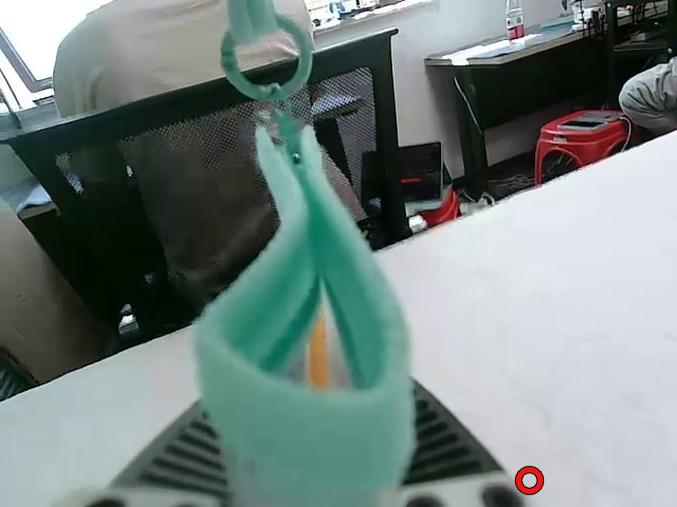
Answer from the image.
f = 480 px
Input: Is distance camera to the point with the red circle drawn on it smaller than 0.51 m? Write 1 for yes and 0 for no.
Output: 1
